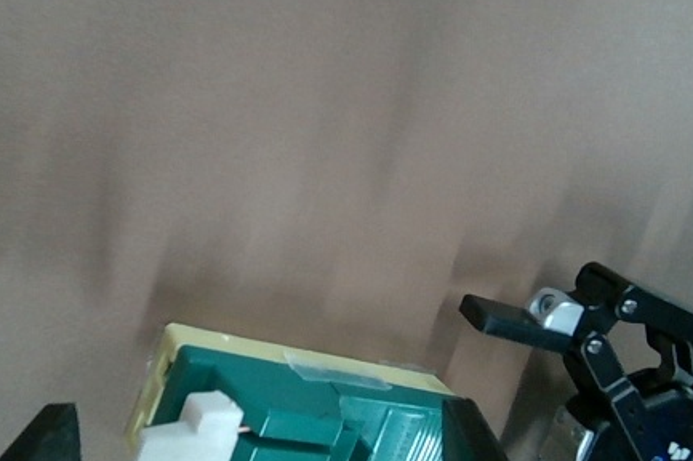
In which direction and by how much should the end effector translate sideways to align with the load switch located at 330,431? right by 0.020 m
Work out how far the load switch located at 330,431 is from the camera's viewpoint. 0.185 m
Going by the picture from the wrist, should the gripper shift up or shift down to point at the load switch located at 330,431? down
